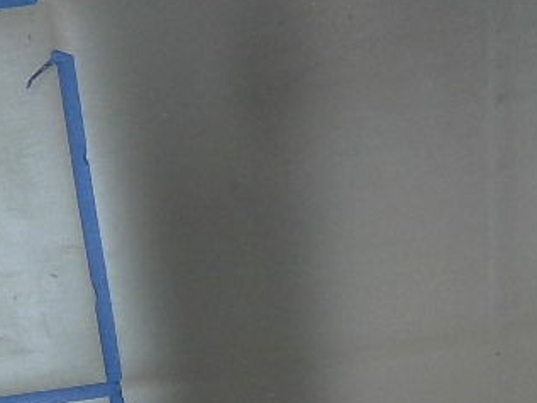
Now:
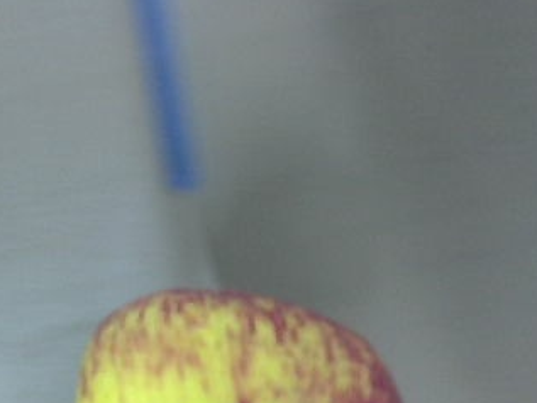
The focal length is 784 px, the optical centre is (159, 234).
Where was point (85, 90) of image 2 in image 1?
out of view
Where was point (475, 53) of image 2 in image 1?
out of view
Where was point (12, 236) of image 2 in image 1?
out of view
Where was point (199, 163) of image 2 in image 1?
out of view
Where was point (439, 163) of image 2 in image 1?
out of view
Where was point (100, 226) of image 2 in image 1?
out of view
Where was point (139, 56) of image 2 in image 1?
out of view
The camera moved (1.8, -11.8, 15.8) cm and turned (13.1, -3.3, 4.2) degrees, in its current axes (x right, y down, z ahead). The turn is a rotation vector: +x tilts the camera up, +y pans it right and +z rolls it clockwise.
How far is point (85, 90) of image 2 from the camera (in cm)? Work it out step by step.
Same point in image 1: out of view, so can't triangulate
Estimated depth ≈ 28.8 cm
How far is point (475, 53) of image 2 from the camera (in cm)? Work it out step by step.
Same point in image 1: out of view, so can't triangulate
Estimated depth ≈ 28.7 cm
